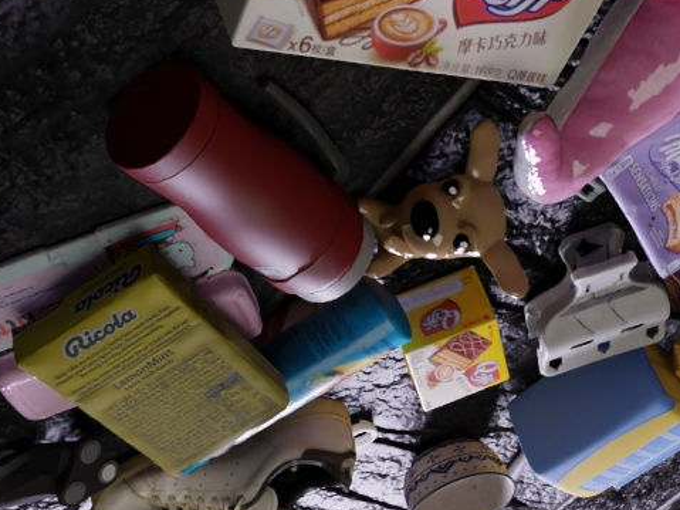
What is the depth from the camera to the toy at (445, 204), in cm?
96.9
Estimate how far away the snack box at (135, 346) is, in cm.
95.2
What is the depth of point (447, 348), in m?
1.09
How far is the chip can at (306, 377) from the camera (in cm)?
105.2
